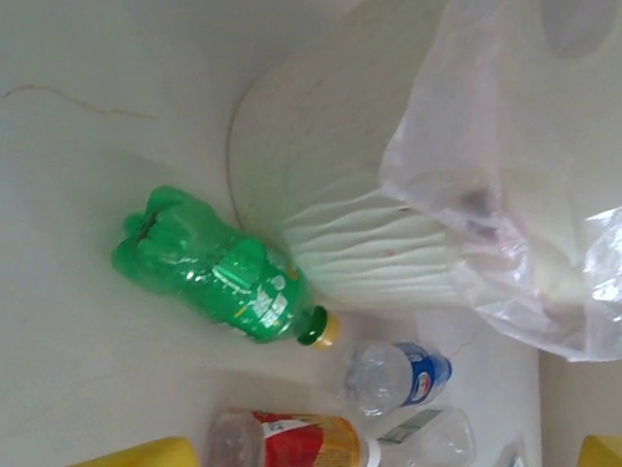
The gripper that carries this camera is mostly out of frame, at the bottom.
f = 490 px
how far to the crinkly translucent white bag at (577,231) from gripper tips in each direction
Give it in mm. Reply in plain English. 78 millimeters right, 4 millimeters up and 118 millimeters forward in the gripper frame.
